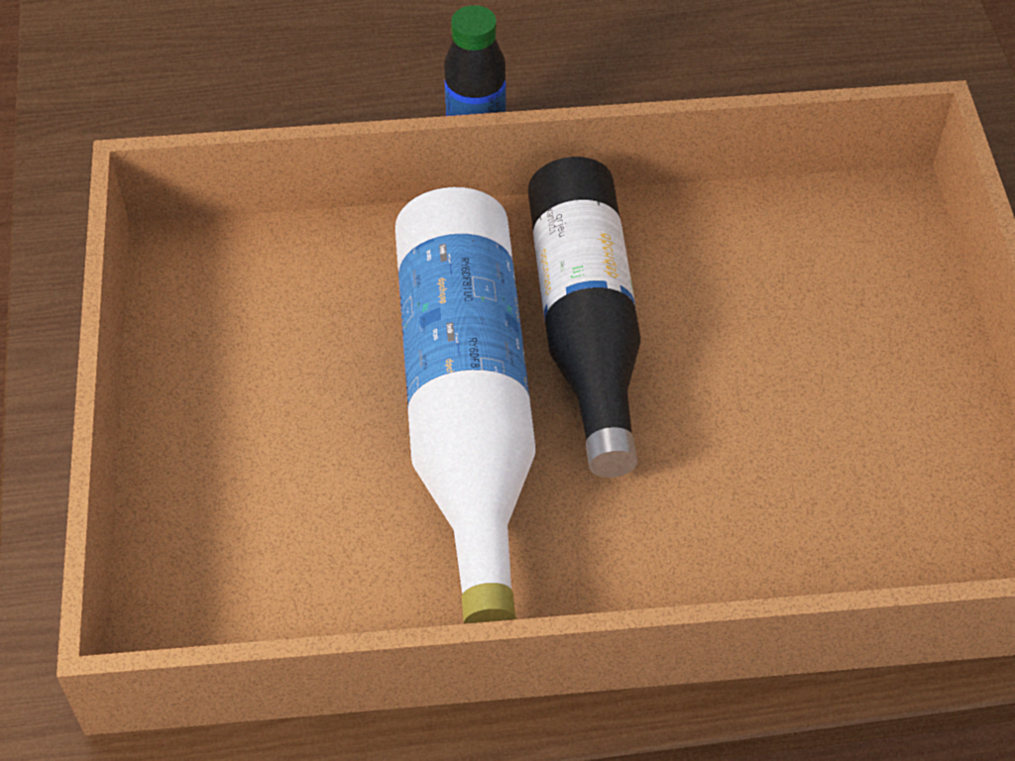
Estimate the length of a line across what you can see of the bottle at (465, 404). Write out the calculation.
True size ≈ 7.3 cm
Edges: (409, 409), (528, 400)
Size in pixels = √((528 − 409)² + (409 − 400)²) = 119 px
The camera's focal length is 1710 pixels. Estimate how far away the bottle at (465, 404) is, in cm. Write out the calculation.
Distance = focal length × true size ÷ size in pixels = 1710 × 7.3 ÷ 119 = 104.9 cm
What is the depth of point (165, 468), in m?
1.088
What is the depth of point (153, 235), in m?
1.203
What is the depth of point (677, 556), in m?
1.048
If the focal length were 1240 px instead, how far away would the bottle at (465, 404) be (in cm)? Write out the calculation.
Distance = focal length × true size ÷ size in pixels = 1240 × 7.3 ÷ 119 = 76.1 cm
